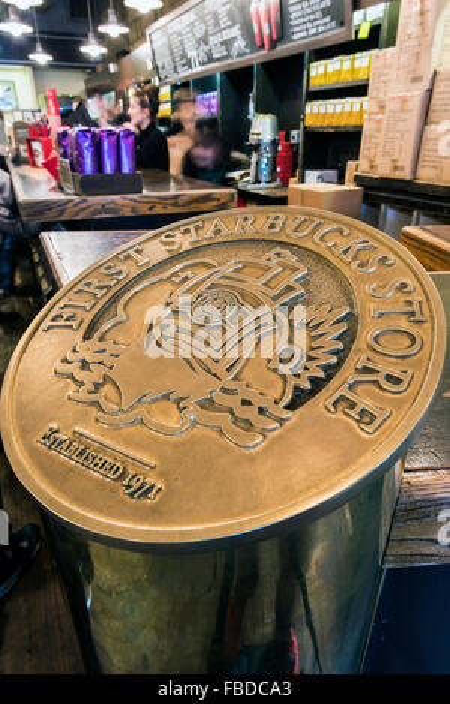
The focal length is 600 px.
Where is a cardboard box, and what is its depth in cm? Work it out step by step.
Position in the image: (402, 134)
Edge pixels: (393, 177), (411, 93)
Span in the image = √((411 − 393)² + (177 − 93)²) = 86 px
True span ≈ 37.1 cm
Depth = focal length × true span ÷ span in the image = 600 × 37.1 ÷ 86 = 258.8 cm
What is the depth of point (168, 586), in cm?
122.1
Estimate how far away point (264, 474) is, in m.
1.200
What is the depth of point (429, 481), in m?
1.274
